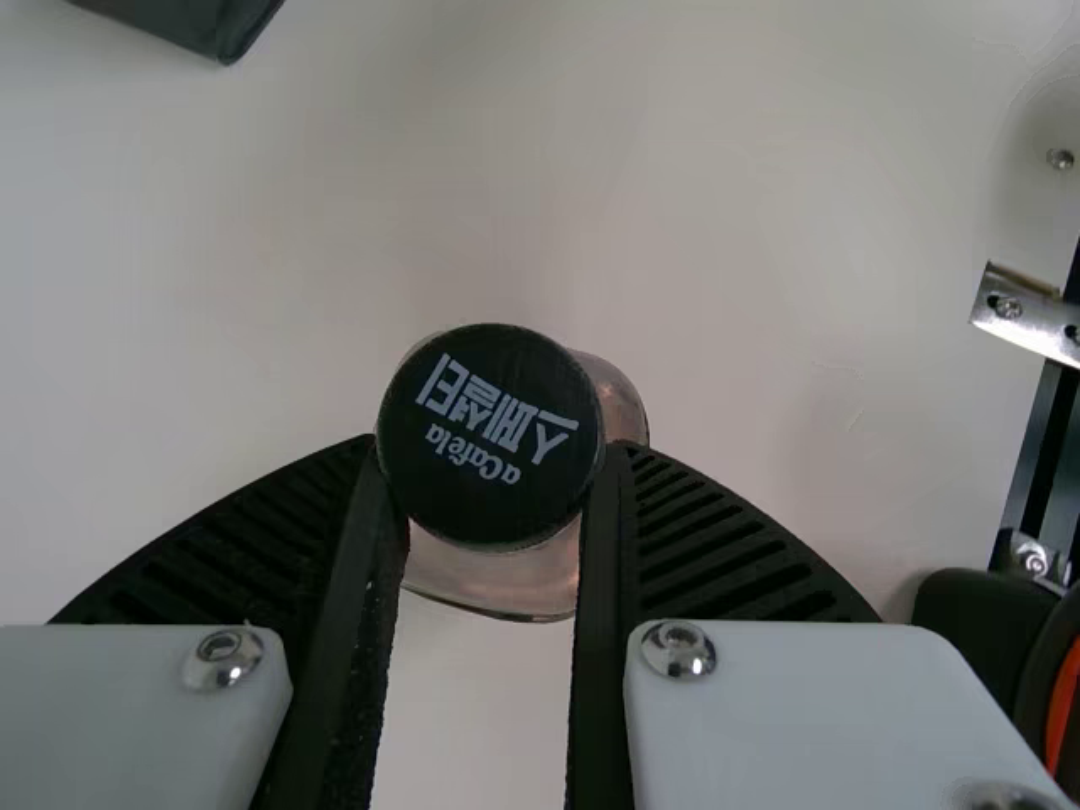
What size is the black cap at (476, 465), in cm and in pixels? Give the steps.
Physical size ~ 3.8 cm
Edges: (446, 539), (532, 332)
Apparent size = sqrt((532 - 446)**2 + (539 - 332)**2) = 224 px
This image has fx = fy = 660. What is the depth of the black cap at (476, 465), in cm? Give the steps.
Depth = focal length * physical size / apparent size = 660 * 3.8 / 224 = 11.2 cm
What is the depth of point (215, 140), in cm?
35.7
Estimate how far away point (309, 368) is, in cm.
32.0
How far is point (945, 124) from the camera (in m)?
0.361
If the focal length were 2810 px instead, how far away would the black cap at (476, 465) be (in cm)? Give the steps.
Depth = focal length * physical size / apparent size = 2810 * 3.8 / 224 = 47.7 cm
